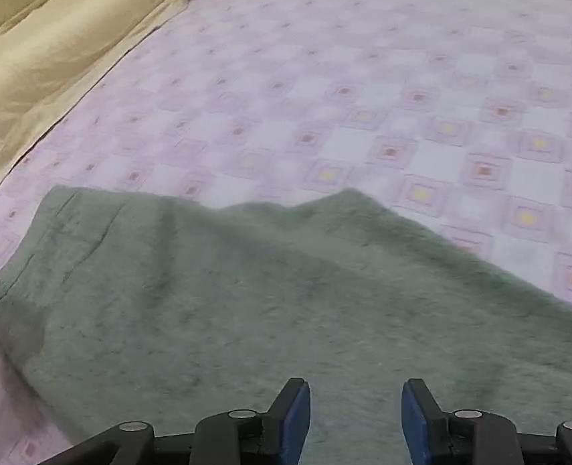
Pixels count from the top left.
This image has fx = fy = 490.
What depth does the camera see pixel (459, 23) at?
About 53.9 centimetres.
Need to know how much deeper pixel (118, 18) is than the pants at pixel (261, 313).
About 47.7 centimetres.
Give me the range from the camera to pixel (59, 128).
About 61.8 centimetres.
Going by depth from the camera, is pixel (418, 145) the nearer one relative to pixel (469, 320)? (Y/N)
N.
